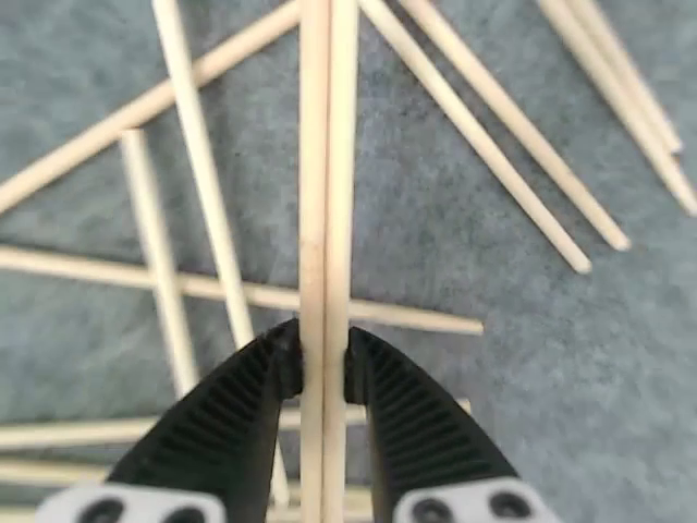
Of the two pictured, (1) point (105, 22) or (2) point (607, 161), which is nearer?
(1) point (105, 22)

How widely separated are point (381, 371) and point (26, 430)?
123 millimetres

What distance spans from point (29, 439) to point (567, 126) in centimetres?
21.1

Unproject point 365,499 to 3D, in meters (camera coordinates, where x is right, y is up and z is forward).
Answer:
(0.009, -0.095, 0.194)

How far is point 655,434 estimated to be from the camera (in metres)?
0.228

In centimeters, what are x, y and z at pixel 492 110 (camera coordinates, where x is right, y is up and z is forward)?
(5.2, 5.1, 17.2)

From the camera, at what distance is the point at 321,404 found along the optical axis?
0.419ft

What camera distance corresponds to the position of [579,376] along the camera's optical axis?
0.688 ft

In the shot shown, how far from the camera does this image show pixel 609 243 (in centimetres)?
19.7

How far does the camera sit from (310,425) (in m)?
0.129

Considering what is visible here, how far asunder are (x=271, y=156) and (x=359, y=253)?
4.5 centimetres

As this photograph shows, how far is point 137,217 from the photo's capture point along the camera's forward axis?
15.3cm

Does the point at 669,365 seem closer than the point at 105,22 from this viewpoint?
No

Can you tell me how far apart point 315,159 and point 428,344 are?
102 millimetres

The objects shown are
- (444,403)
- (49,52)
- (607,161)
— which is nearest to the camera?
(444,403)

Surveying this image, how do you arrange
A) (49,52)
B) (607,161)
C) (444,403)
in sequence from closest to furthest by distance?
(444,403)
(49,52)
(607,161)

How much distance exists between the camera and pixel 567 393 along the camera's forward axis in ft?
0.691

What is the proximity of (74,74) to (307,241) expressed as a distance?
0.276 ft

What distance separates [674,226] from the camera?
0.662 feet

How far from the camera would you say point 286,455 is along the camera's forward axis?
0.186 metres

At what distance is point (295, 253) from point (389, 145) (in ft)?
0.158

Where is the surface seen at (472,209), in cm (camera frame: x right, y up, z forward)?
(4.7, 1.7, 17.9)
